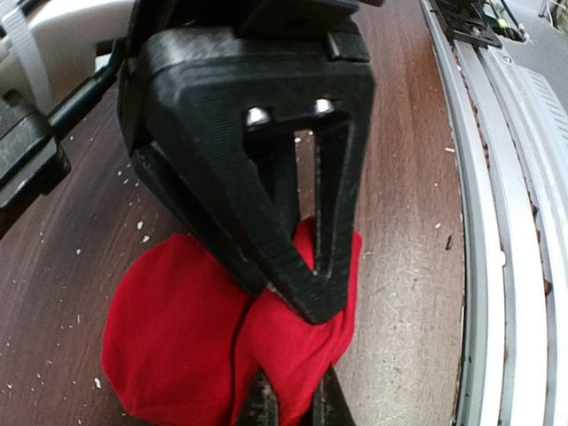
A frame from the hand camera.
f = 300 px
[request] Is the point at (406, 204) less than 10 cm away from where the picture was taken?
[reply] no
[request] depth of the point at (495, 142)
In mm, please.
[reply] Maybe 169 mm.
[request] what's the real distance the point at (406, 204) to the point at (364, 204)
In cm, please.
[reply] Roughly 2.3 cm in a straight line.
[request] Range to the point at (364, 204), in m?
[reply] Around 0.147 m.
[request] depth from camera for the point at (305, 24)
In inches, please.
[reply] It's about 2.4 in away.
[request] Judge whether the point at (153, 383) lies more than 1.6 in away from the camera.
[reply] yes
